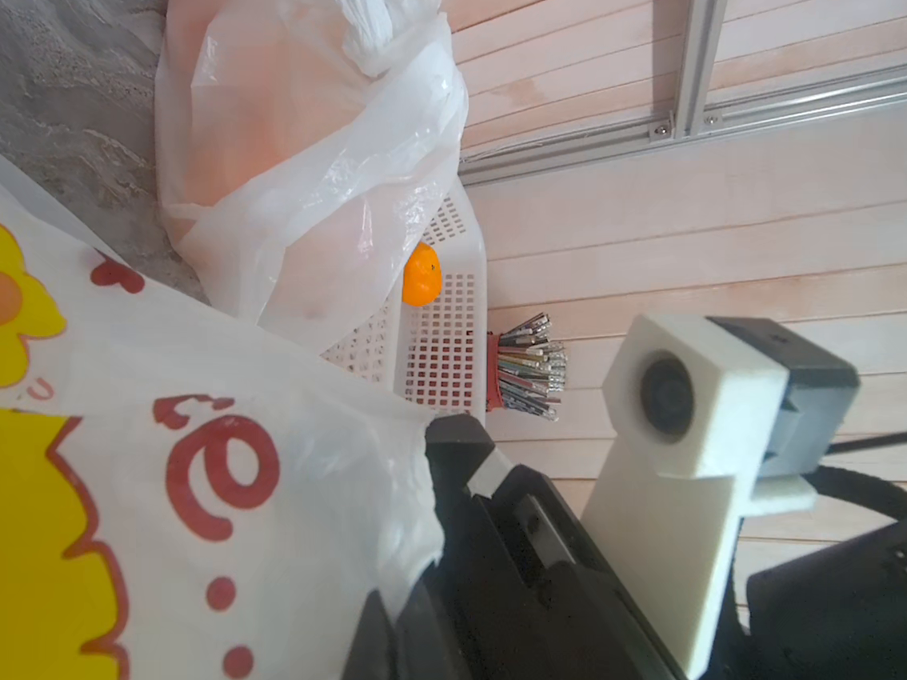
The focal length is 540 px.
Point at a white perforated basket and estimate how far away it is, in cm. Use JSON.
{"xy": [420, 350], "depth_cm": 63.6}
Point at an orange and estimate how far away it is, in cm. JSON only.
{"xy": [420, 277], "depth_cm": 57.8}
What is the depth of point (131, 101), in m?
0.330
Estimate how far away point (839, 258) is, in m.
0.665
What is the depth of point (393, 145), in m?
0.274
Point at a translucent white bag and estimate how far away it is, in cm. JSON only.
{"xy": [308, 77], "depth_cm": 29.8}
